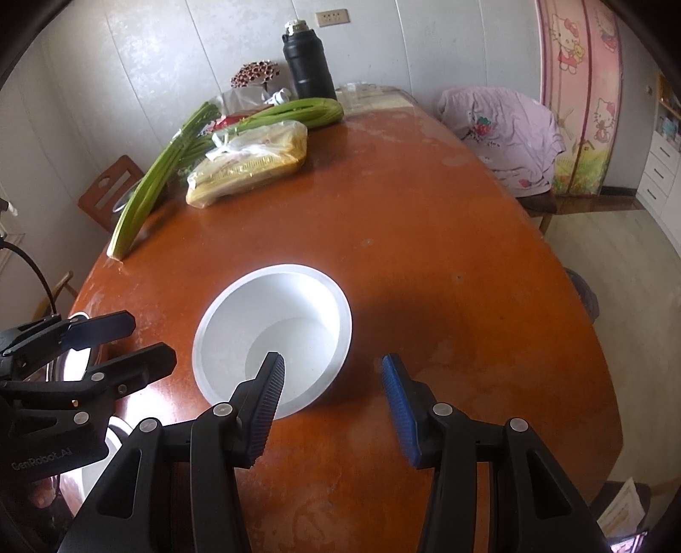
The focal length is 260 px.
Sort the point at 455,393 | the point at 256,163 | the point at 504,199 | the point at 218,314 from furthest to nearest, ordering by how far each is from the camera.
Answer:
the point at 256,163 → the point at 504,199 → the point at 218,314 → the point at 455,393

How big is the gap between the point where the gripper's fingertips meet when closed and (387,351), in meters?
0.07

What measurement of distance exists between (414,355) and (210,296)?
8.43 inches

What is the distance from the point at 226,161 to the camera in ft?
1.20

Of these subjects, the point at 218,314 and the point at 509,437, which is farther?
the point at 218,314

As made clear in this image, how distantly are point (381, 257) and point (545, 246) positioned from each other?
17.7 cm

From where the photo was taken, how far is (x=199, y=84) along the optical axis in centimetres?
73.9

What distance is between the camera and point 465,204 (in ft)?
0.86

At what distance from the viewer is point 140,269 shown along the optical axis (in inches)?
13.52

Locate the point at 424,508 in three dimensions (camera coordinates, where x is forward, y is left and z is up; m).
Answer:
(0.112, -0.054, -0.133)

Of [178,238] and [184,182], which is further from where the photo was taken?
[184,182]

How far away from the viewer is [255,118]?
46.5 centimetres

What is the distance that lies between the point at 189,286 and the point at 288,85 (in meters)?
0.94

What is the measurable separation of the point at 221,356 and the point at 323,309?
8.0 centimetres

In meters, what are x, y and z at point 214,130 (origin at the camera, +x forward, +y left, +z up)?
(0.474, 0.279, 0.368)

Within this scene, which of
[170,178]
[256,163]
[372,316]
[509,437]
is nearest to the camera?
[509,437]

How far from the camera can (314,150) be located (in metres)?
0.43

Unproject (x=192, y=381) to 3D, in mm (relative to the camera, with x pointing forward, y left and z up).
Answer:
(202, 130, -83)

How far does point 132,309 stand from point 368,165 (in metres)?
0.40

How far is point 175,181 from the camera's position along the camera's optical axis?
0.50 m

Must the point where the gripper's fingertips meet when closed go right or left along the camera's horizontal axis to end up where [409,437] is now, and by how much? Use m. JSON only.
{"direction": "right", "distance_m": 0.022}

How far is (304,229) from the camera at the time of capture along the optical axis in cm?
29.2

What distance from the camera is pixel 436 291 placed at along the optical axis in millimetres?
206

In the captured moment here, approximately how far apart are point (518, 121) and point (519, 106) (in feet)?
0.23

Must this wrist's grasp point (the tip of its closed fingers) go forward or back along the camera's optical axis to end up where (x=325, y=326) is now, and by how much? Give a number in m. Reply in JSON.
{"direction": "forward", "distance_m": 0.066}

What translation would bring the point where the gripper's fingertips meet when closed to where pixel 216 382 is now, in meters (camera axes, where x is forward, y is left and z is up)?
(0.016, 0.076, -0.021)

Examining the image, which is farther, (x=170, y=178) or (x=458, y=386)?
(x=170, y=178)
